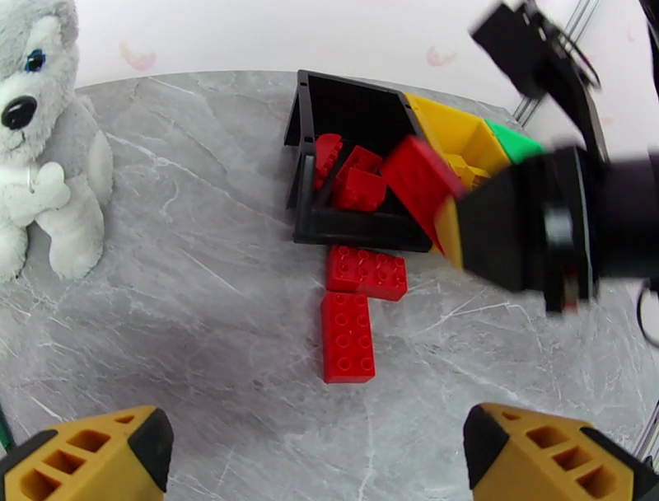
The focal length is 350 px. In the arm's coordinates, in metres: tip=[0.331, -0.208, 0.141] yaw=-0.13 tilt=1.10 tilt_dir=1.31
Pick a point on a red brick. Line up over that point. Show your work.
Red brick: at (418, 182)
Spot straight below the gripper: (268, 448)
Offset right in the image ≈ 0.063 m
Offset up in the image ≈ 0.135 m
Image right, in the arm's axes = (cos(yaw), sin(yaw)) = (cos(-0.13), sin(-0.13)) = (0.992, -0.130)
Image up, in the arm's axes = (-sin(yaw), cos(yaw)) = (0.130, 0.992)
Move = offset right * image right + offset up * image up = 0.063 * (0.992, -0.130) + 0.135 * (0.130, 0.992) = (0.080, 0.126) m
Target = tip + move = (0.331, -0.208) + (0.080, 0.126) = (0.411, -0.082) m
Length of the move = sqrt(0.080^2 + 0.126^2) = 0.149 m
Lined up to begin with (within 0.02 m)? 0.149 >= 0.02, so no
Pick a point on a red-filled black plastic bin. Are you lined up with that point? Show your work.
Red-filled black plastic bin: at (353, 229)
Spot straight below the gripper: (268, 448)
Offset right in the image ≈ 0.052 m
Offset up in the image ≈ 0.160 m
Image right, in the arm's axes = (cos(yaw), sin(yaw)) = (cos(-0.13), sin(-0.13)) = (0.992, -0.130)
Image up, in the arm's axes = (-sin(yaw), cos(yaw)) = (0.130, 0.992)
Move = offset right * image right + offset up * image up = 0.052 * (0.992, -0.130) + 0.160 * (0.130, 0.992) = (0.072, 0.152) m
Target = tip + move = (0.331, -0.208) + (0.072, 0.152) = (0.403, -0.056) m
Length of the move = sqrt(0.072^2 + 0.152^2) = 0.168 m
Lined up (within 0.02 m)? 0.168 >= 0.02, so no
